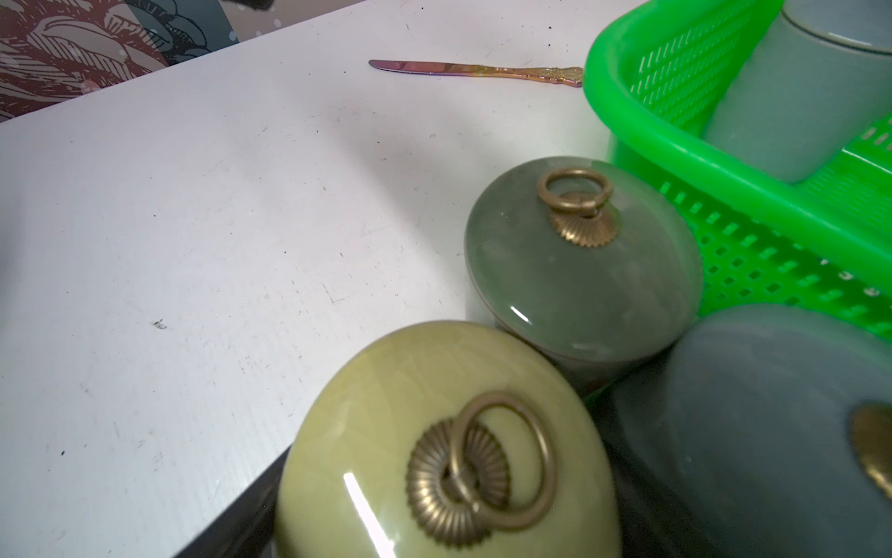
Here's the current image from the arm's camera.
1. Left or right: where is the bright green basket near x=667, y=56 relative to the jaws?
Right
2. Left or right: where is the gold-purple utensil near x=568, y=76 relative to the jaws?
Right
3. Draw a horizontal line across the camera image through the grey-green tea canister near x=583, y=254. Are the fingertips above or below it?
Below
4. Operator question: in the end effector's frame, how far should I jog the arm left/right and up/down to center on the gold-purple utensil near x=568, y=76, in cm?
11.5 centimetres to the right, 11.4 centimetres up
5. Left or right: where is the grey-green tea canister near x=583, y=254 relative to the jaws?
Right
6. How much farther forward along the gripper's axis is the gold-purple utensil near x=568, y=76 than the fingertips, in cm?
Approx. 29.2 centimetres
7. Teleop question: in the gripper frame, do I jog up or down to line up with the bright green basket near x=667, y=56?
Up
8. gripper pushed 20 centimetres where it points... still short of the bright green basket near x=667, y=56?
No
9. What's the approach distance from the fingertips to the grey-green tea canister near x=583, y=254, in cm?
Approx. 2.5 centimetres
